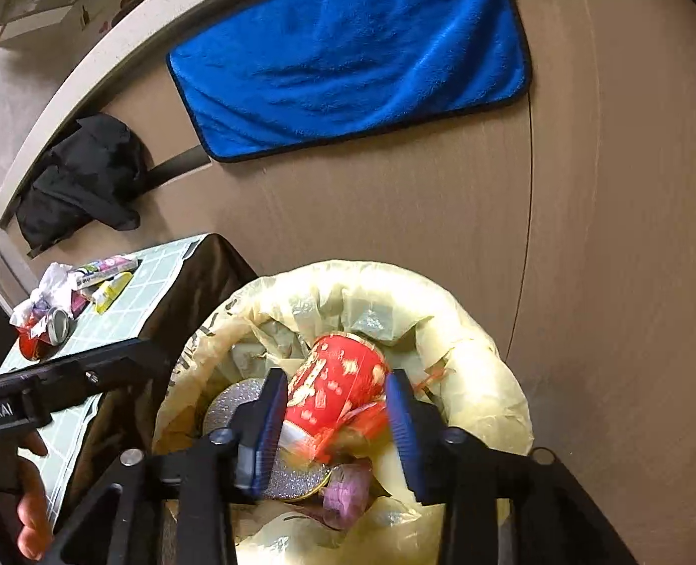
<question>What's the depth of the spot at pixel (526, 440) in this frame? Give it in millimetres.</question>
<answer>Approximately 117 millimeters.</answer>
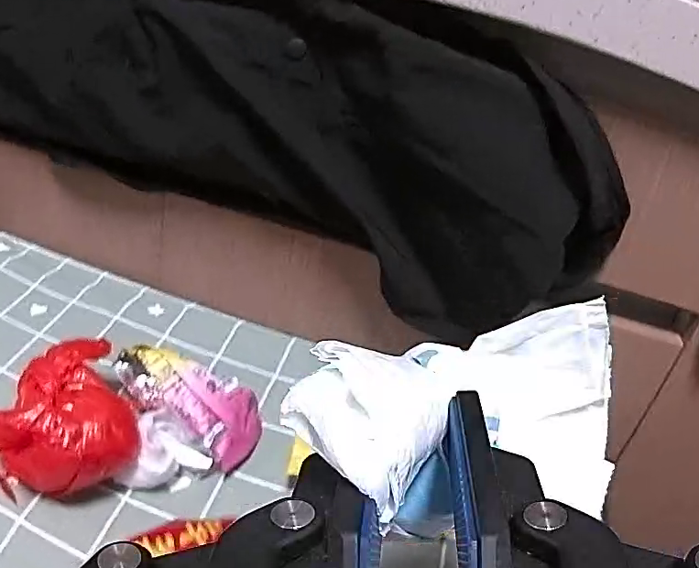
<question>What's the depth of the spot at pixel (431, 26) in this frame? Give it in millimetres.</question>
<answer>Approximately 330 millimeters.</answer>
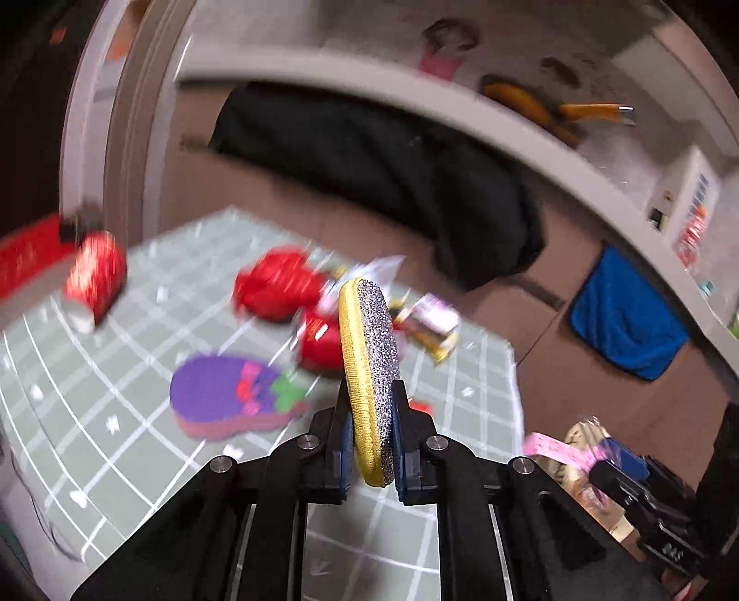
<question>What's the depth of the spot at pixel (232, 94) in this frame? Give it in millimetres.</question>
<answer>Approximately 388 millimeters.</answer>
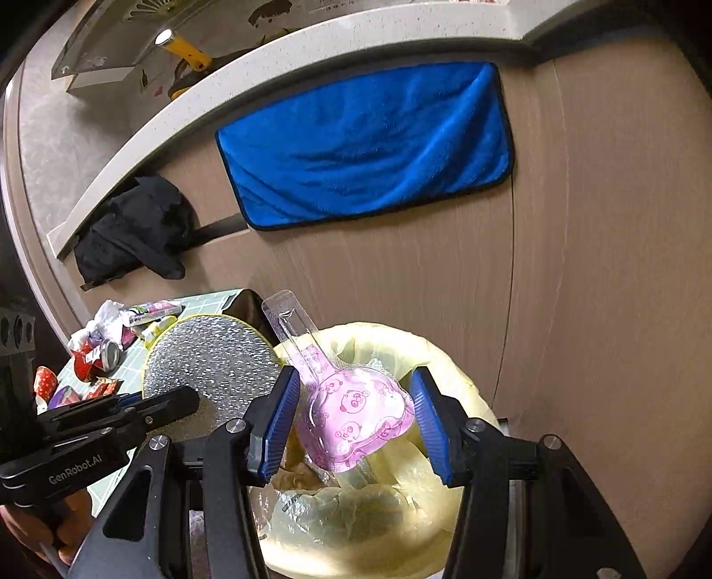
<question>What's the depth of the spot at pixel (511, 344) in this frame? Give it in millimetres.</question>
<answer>Approximately 395 millimeters.</answer>
